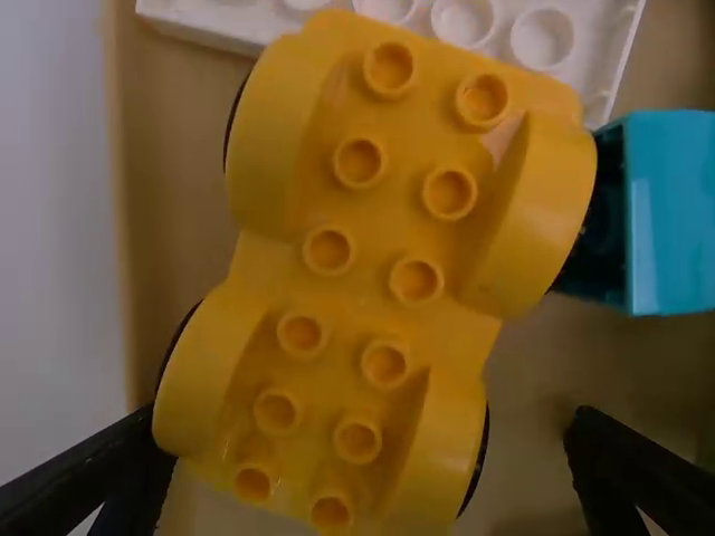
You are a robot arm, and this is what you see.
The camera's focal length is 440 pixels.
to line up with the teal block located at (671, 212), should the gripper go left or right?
right
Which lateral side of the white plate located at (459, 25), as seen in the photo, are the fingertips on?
left
